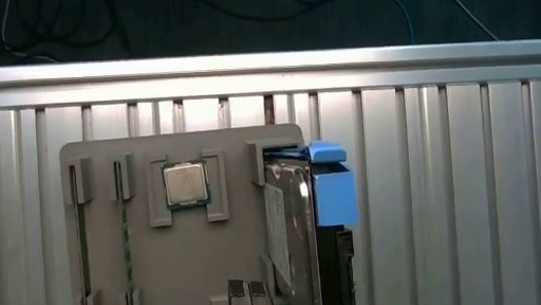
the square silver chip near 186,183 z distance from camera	34.4 centimeters
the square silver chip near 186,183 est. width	3.5 centimeters
